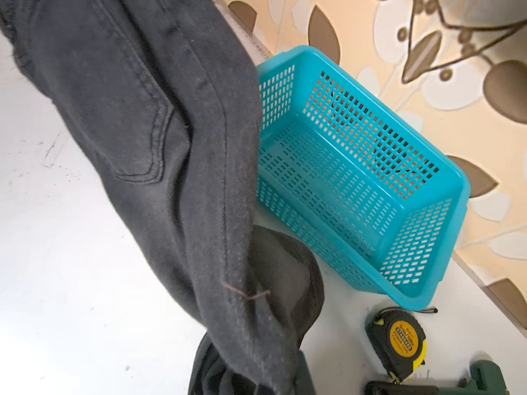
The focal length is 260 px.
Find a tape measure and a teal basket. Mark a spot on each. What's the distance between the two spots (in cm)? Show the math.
Tape measure: pixel (394, 331), depth ≈ 34.1 cm
Teal basket: pixel (361, 187), depth ≈ 47.5 cm
Difference in the image plane ≈ 19.6 cm
Depth difference = 47.5 - 34.1 = 13.4 cm
Total distance = √(difference in the image plane² + depth difference²) = √(19.6² + 13.4²) = 23.7 cm
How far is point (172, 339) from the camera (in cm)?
29.2
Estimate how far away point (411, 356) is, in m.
0.333
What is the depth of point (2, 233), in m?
0.286
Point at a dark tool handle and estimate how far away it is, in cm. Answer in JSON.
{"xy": [384, 394], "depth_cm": 32.7}
